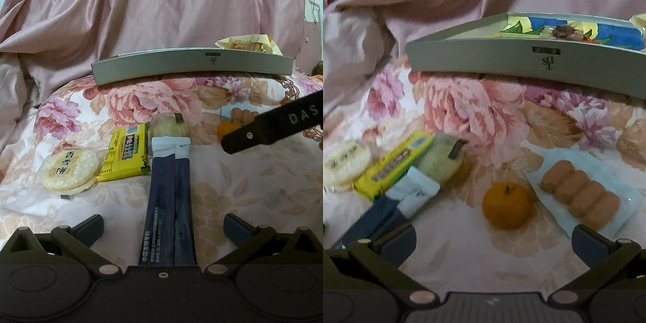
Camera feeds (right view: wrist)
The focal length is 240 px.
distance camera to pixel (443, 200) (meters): 0.210
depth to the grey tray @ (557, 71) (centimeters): 17.6
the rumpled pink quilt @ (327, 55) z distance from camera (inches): 12.8
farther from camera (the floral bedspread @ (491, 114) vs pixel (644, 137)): floral bedspread @ (491, 114)
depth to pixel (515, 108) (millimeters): 225
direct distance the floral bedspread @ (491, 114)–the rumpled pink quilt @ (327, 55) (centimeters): 32.2
